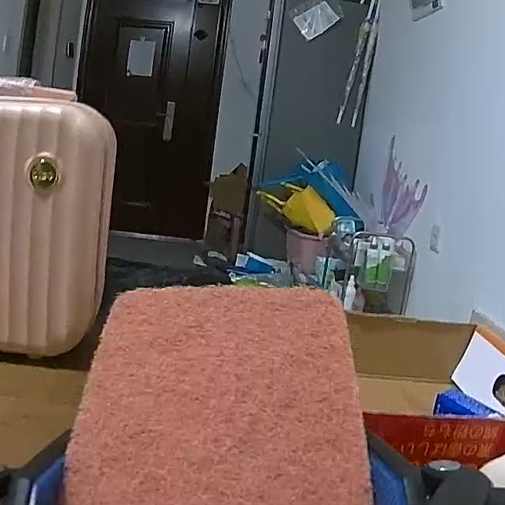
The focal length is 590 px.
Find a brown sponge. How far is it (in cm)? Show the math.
Pixel: (219, 448)
Opposite edges: (68, 441), (366, 443)
Apparent span = sqrt((366 - 68)^2 + (443 - 441)^2) = 298 px
Physical span ≈ 6.6 cm
Depth = focal length * physical span / apparent span = 590 * 6.6 / 298 = 13.1 cm
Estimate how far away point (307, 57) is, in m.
2.868
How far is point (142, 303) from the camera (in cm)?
16.7
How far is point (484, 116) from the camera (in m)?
1.588
